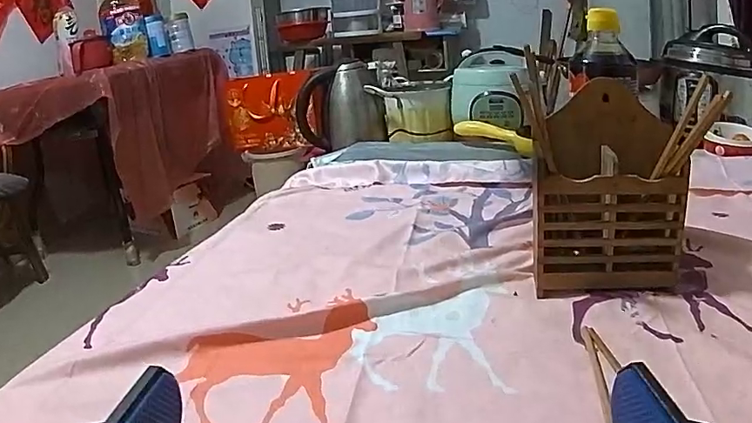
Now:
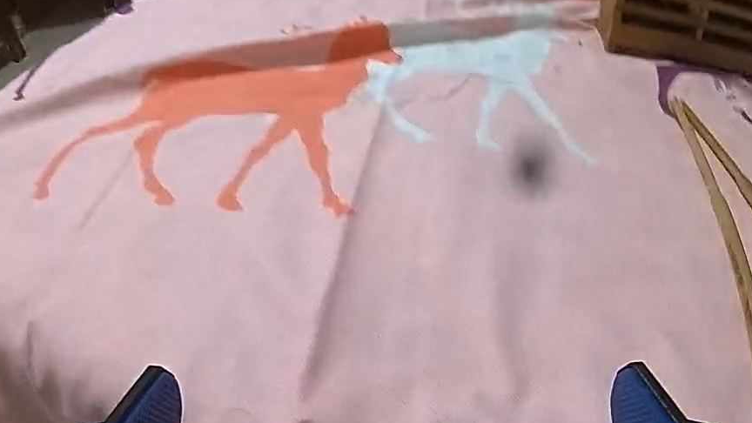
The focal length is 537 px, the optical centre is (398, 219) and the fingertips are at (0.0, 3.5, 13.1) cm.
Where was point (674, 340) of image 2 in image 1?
out of view
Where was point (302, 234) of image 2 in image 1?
out of view
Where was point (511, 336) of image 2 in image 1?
out of view
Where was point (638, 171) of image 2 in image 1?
[545, 392]
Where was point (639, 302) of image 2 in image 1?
out of view
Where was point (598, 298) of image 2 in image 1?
out of view
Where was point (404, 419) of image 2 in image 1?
out of view
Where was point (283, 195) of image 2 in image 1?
out of view
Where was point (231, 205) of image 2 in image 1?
out of view
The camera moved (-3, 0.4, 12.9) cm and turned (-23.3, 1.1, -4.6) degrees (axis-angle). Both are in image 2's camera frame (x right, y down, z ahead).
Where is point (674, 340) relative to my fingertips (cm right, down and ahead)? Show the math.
Same point in image 1: out of view, so can't triangulate
Depth ≈ 18.1 cm
Right of the camera ≈ 10.5 cm
Down from the camera ≈ 4.6 cm
Offset = (right, down, depth) − fingertips = (10.5, 4.6, 18.1) − (0.0, 3.5, 13.1) = (10.5, 1.1, 5.0) cm
Between the fingers? no
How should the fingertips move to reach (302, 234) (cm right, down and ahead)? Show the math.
Same point in image 1: out of view, so can't triangulate
Depth ≈ 21.9 cm
Right of the camera = (x − centre x) × depth ÷ focal length = (302 − 398) × 21.9 ÷ 537 = -3.9 cm
Down from the camera = (y − centre y) × depth ÷ focal length = (234 − 219) × 21.9 ÷ 537 = 0.6 cm
Offset = (right, down, depth) − fingertips = (-3.9, 0.6, 21.9) − (0.0, 3.5, 13.1) = (-3.9, -2.9, 8.8) cm
Between the fingers? no
